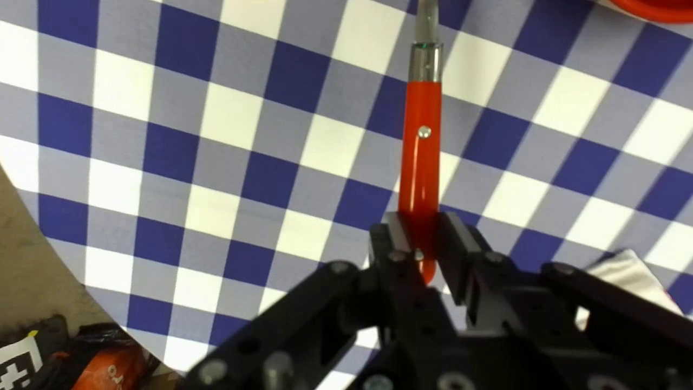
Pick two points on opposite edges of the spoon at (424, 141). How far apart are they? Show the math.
Actual size ≈ 1.5 cm
Edges: (402, 140), (440, 142)
Size in the image = √((440 − 402)² + (142 − 140)²) = 38 px
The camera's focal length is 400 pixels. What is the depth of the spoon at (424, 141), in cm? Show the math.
Distance from the camera = focal length × actual size / size in the image = 400 × 1.5 / 38 = 15.8 cm
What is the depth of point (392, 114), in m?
0.309
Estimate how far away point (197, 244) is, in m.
0.362
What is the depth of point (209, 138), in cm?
32.0
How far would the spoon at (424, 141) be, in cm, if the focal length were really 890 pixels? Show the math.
Distance from the camera = focal length × actual size / size in the image = 890 × 1.5 / 38 = 35.1 cm
